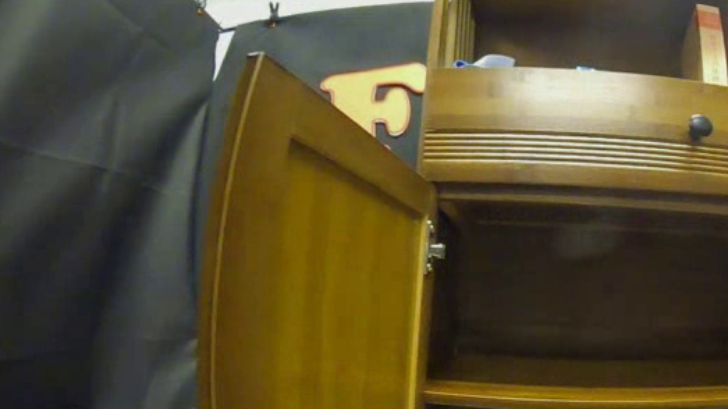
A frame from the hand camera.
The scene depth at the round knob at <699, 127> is 343 mm.
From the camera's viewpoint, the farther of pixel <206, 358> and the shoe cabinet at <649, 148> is the shoe cabinet at <649, 148>.
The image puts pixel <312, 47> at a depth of 1175 mm.
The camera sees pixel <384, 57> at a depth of 1073 mm.
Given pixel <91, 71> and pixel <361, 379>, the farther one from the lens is pixel <91, 71>.
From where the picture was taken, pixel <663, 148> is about 366 mm away.
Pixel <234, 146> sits 169 mm from the camera.
